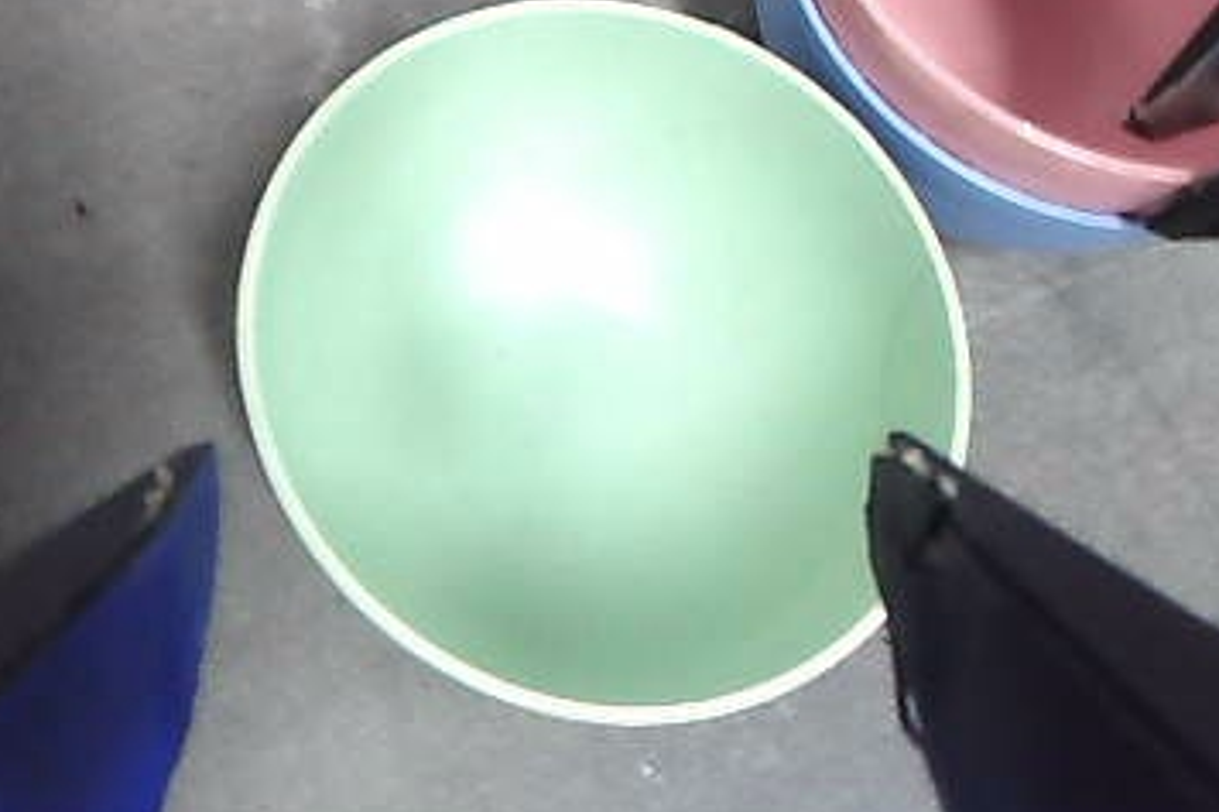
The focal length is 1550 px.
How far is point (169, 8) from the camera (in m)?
0.409
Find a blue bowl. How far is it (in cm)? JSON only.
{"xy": [970, 207], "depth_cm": 35.6}
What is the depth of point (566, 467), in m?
0.360
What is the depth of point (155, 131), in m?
0.394
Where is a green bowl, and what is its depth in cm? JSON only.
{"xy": [597, 310], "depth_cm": 37.7}
